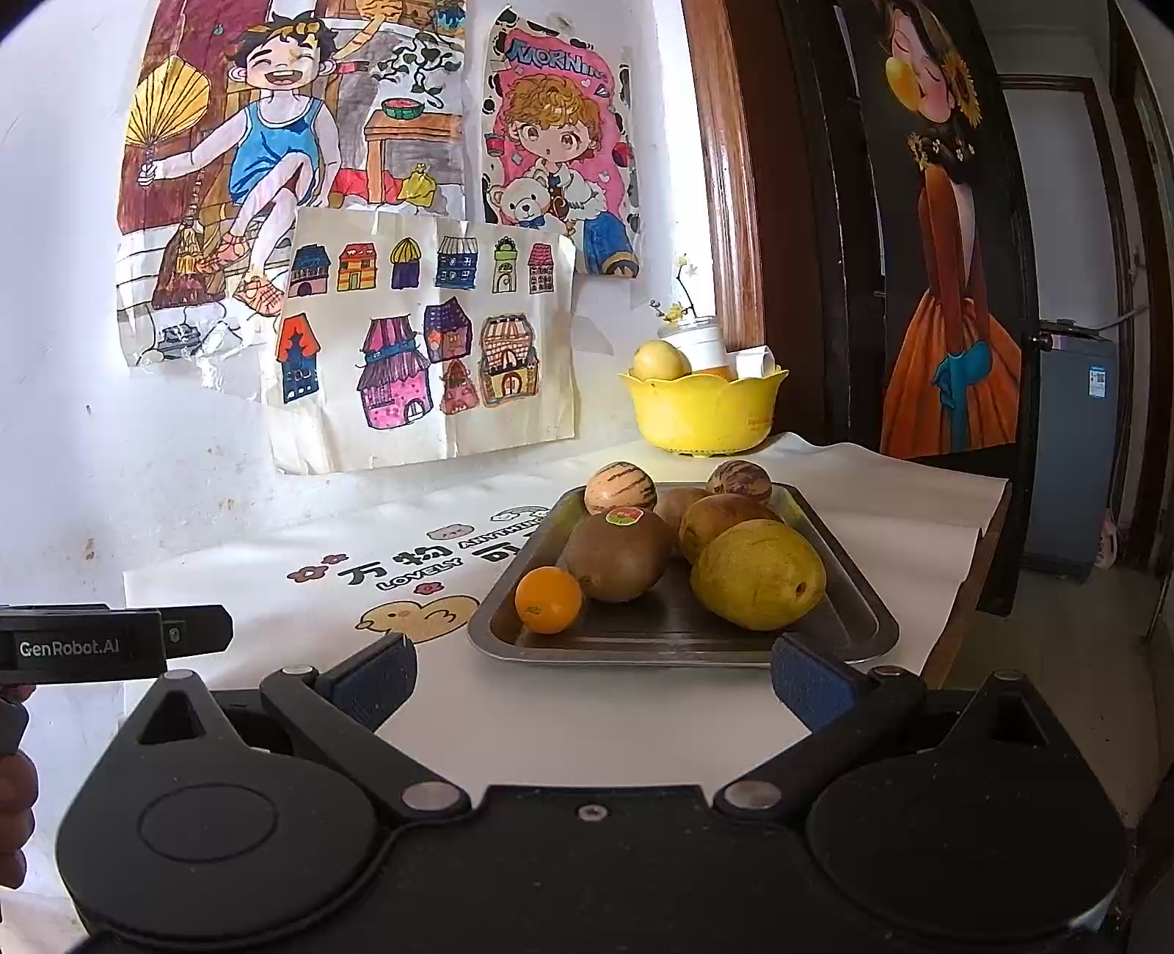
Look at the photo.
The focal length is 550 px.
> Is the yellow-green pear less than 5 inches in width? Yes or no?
Yes
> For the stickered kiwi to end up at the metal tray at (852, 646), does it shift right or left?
Right
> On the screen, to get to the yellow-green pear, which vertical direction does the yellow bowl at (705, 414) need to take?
Down
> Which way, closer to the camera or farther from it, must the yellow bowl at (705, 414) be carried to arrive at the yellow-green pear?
Closer
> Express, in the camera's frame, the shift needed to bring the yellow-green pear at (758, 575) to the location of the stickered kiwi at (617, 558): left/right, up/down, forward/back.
2.4 inches left, then 0.2 inches up, then 1.7 inches forward
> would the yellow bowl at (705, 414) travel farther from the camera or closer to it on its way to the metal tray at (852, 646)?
Closer
